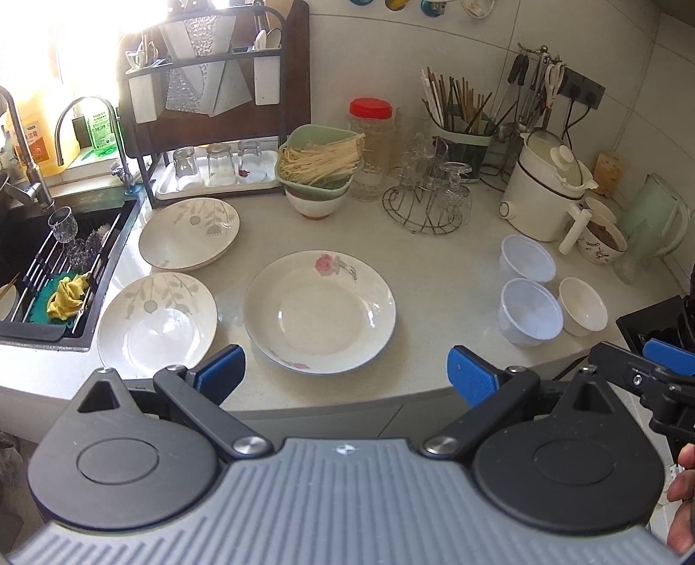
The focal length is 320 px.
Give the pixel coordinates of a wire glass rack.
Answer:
(428,204)

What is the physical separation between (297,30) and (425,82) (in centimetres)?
28.1

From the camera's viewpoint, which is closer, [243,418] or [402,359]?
[243,418]

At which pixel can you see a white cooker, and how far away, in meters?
(545, 187), 0.550 meters

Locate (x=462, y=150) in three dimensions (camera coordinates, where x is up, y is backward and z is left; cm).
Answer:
(28.5, -69.1, -26.9)

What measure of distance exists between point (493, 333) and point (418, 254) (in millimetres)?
191

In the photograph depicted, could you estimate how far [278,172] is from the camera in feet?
1.737

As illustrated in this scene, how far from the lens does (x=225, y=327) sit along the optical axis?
424 mm

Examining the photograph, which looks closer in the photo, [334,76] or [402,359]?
[402,359]

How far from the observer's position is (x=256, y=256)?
521mm

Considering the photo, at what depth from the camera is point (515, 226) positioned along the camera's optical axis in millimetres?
656

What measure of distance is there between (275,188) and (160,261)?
0.277 m

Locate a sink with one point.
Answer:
(39,269)

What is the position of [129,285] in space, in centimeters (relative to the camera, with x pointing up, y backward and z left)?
(-1.9, -40.9, 32.6)

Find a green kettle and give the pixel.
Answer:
[655, 217]

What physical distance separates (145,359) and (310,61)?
0.638 meters

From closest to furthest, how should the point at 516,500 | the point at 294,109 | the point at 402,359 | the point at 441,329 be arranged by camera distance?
the point at 516,500 < the point at 402,359 < the point at 441,329 < the point at 294,109

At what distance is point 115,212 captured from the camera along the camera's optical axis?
1.918 ft

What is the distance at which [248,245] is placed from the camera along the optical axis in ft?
1.765

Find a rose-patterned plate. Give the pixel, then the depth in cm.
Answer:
[319,310], 45.7 cm

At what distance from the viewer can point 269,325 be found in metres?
0.424

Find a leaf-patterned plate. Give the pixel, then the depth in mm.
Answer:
[157, 319], 412 mm

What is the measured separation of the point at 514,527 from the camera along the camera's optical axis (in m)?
0.035
